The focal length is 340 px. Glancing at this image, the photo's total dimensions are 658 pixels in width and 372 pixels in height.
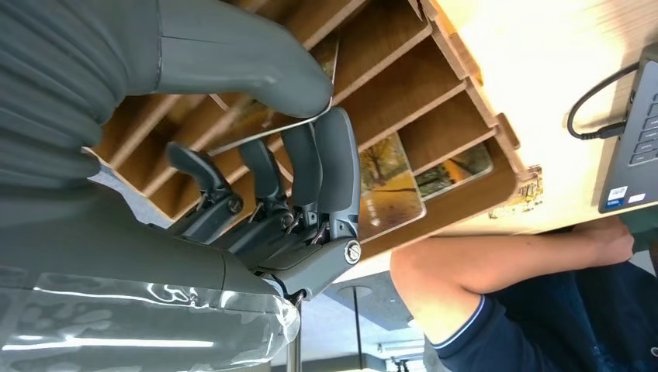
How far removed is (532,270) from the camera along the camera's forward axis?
40.9cm

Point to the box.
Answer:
(434, 116)

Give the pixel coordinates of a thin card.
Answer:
(249, 118)
